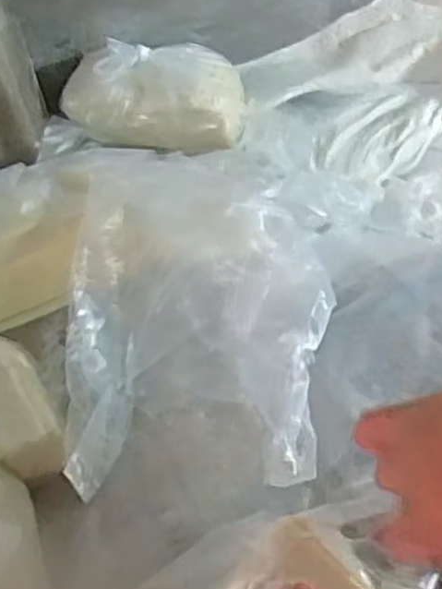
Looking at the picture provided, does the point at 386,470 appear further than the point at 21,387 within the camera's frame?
No

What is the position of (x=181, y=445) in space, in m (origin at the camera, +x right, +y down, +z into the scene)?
(-0.029, 0.113, 0.552)

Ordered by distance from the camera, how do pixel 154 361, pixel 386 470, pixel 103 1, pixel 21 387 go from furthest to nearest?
pixel 103 1 > pixel 154 361 > pixel 21 387 > pixel 386 470

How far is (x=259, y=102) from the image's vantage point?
32.33 inches

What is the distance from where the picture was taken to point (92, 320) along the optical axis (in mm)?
588

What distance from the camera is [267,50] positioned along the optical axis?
0.864 m

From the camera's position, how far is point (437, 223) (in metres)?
0.689

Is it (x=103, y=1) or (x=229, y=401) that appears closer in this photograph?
(x=229, y=401)

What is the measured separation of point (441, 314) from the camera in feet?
1.949

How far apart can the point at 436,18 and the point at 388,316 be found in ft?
1.512

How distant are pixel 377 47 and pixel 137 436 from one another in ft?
1.834

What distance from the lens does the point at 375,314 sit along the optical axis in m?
0.597

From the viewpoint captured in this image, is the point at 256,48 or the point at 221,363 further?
the point at 256,48

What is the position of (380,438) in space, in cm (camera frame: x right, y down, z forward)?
(9.3, 8.4, 42.6)

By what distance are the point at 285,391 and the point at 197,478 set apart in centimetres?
9.0

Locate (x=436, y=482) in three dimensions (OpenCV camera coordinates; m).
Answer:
(0.110, 0.095, 0.370)

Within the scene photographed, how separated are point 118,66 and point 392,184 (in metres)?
0.293

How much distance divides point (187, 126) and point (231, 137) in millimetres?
48

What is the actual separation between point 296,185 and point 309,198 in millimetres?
16

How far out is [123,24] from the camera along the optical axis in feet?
2.543

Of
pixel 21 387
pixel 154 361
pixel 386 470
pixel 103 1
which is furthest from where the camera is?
pixel 103 1

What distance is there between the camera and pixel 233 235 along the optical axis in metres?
0.598

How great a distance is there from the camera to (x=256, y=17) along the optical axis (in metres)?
0.832
